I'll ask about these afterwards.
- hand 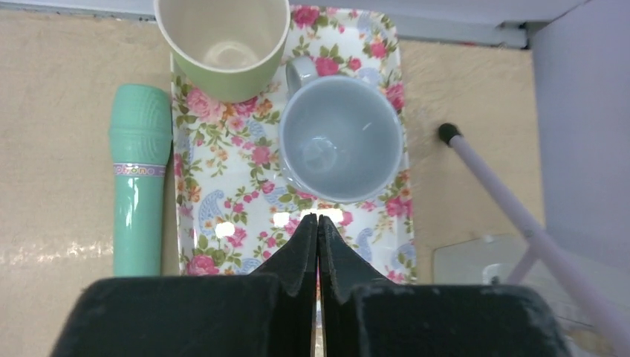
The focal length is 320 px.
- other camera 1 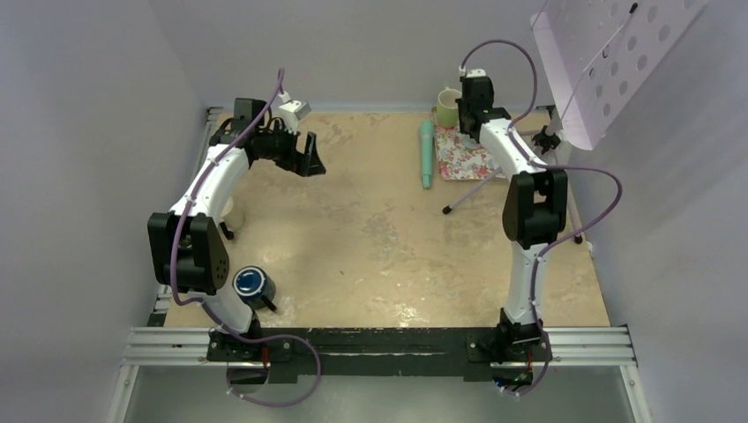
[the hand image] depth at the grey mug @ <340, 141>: 271 millimeters.
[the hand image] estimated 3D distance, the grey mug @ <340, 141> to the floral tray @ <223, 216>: 122 millimeters.
